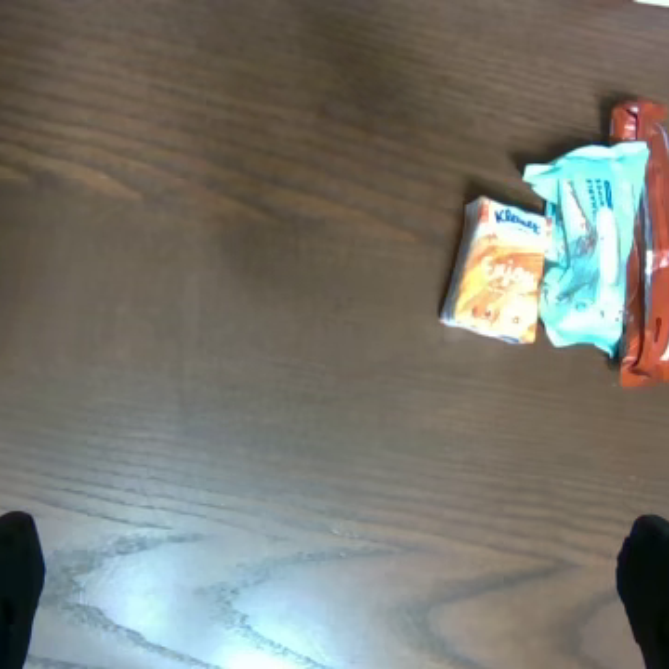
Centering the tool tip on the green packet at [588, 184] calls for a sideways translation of 0.144 m right.
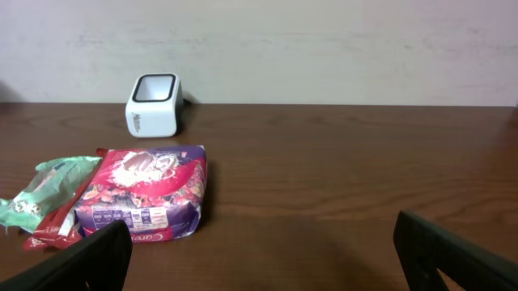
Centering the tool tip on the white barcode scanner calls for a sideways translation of 0.181 m left.
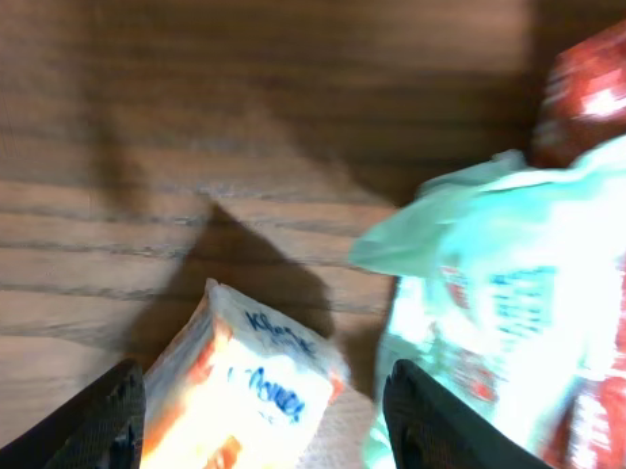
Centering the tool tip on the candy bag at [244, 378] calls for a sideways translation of 0.004 m left.
